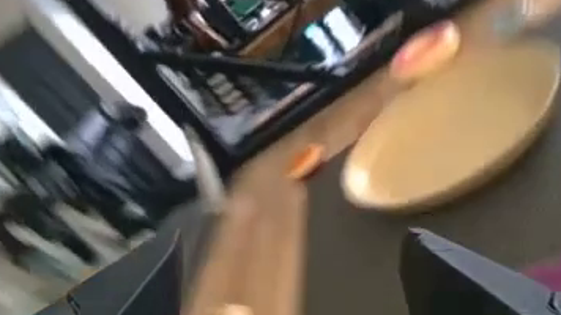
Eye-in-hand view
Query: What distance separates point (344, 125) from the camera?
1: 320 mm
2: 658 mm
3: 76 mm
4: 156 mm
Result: 2
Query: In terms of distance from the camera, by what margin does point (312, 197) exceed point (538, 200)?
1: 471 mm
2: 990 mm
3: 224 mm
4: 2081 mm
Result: 3
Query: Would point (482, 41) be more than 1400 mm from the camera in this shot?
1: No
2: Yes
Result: 1
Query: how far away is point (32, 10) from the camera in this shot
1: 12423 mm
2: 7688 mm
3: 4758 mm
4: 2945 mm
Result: 4
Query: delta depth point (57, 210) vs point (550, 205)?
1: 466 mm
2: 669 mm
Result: 1
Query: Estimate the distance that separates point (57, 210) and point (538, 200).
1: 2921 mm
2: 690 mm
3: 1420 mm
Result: 2
